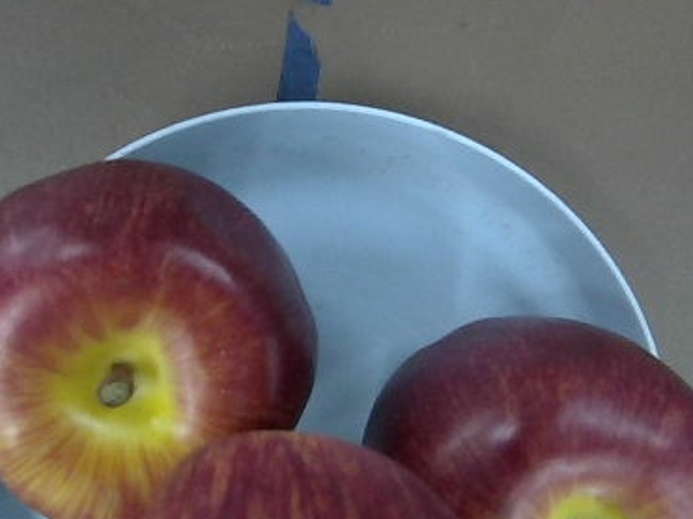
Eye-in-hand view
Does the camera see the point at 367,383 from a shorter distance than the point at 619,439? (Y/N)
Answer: N.
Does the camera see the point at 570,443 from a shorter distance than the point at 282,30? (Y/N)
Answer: Y.
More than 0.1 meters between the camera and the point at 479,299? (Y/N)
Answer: Y.
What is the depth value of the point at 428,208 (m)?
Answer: 0.218
